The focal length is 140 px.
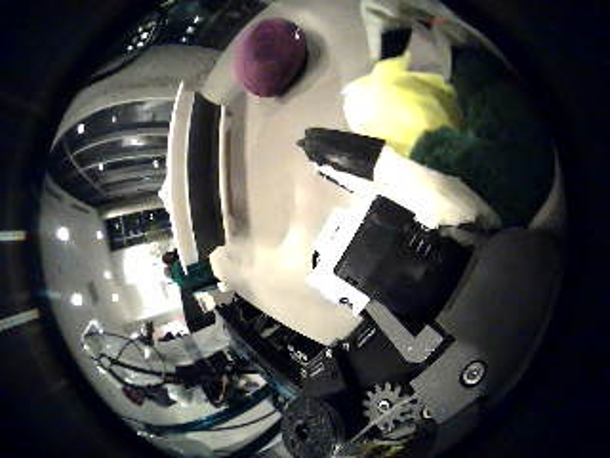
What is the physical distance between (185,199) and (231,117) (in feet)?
0.696

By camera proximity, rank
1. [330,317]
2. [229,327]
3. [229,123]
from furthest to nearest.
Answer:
1. [229,327]
2. [229,123]
3. [330,317]

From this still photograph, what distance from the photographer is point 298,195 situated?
0.164 m

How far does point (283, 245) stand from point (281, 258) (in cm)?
2.3

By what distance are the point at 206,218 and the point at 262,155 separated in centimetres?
14.7

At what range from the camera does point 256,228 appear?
236mm

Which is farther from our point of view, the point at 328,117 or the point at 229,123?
the point at 229,123

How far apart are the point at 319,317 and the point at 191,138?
0.343m

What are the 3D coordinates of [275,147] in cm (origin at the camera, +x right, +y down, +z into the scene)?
(-3.6, -10.4, 17.6)

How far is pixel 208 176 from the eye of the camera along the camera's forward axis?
0.224 metres

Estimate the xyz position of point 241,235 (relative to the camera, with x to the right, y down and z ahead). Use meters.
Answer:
(-0.126, 0.020, 0.282)

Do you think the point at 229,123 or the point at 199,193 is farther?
the point at 229,123

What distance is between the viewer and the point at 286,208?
0.590 feet

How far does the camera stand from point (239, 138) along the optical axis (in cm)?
23.6

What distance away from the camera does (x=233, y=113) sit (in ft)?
0.801

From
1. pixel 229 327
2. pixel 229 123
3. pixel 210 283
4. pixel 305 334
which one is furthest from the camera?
pixel 210 283

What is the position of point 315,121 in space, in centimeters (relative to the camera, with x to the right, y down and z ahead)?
(1.4, -11.1, 13.1)

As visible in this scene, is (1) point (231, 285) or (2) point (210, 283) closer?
(1) point (231, 285)

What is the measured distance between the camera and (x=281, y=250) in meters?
0.201

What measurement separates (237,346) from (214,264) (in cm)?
32.2

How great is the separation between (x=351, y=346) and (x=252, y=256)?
22.1 cm

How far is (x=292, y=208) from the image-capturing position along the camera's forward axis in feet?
0.568

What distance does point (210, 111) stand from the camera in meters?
0.197
